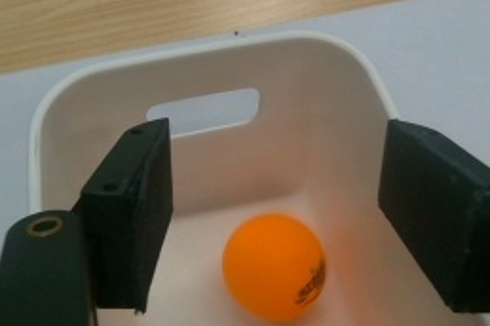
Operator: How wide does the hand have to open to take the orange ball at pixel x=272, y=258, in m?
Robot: roughly 0.039 metres
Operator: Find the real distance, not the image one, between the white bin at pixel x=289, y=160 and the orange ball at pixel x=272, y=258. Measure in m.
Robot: approx 0.045 metres
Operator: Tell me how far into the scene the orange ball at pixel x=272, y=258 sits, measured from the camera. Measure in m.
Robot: Depth: 0.155 metres.
